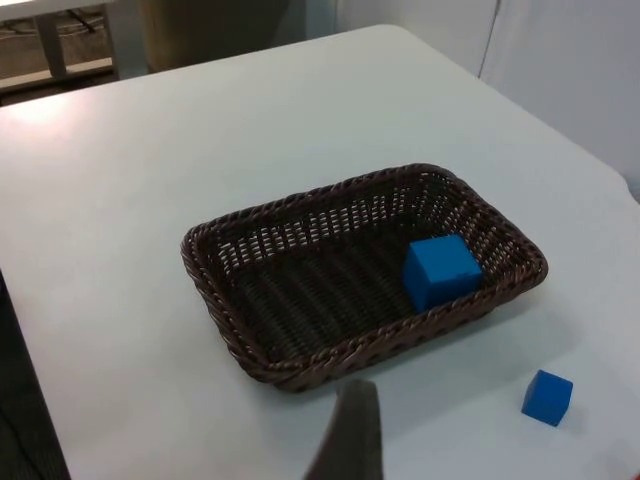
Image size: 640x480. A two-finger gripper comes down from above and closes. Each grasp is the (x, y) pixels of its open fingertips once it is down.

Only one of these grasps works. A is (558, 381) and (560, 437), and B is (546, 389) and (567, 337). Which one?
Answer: A

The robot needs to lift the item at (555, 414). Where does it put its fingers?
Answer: [[513, 390], [575, 416]]

